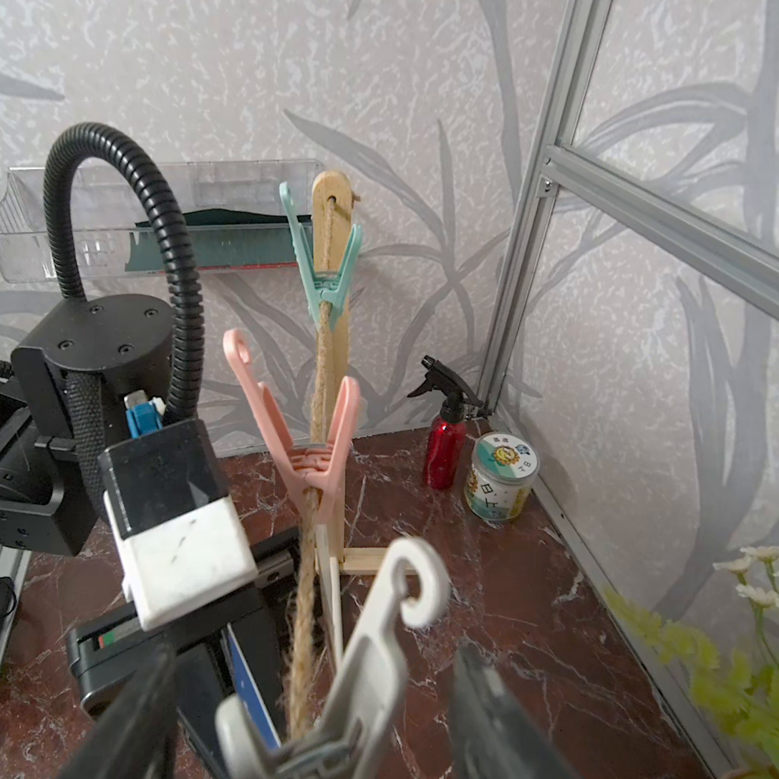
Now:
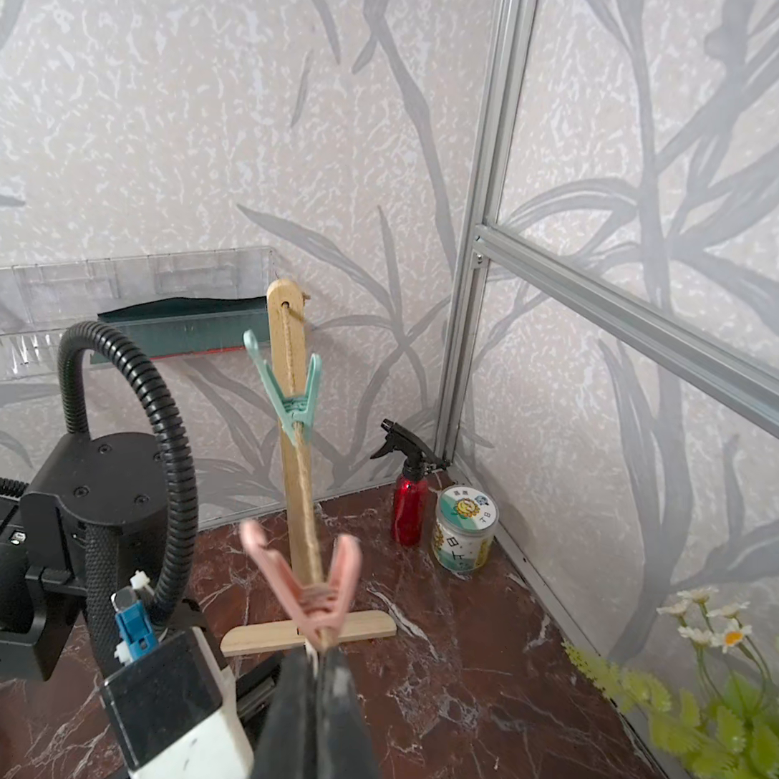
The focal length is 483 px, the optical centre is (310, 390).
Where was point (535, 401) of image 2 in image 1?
[593, 347]
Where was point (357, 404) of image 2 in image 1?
[398, 341]
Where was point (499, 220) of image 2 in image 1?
[574, 140]
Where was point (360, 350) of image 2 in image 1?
[405, 284]
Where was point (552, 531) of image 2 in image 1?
[596, 488]
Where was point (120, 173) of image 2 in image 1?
[162, 67]
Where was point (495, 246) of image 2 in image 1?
[568, 170]
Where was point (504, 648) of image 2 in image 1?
[531, 599]
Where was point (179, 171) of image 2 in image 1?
[223, 68]
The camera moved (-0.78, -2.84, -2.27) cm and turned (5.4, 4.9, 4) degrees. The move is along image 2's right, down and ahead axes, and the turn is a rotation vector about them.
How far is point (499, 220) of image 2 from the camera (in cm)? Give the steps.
In image 1: (574, 140)
Lens distortion: small, but non-square pixels can throw off triangulation
Estimated depth ≈ 66.7 cm
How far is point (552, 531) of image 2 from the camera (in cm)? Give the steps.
In image 1: (596, 488)
Lens distortion: small, but non-square pixels can throw off triangulation
Estimated depth ≈ 67.7 cm
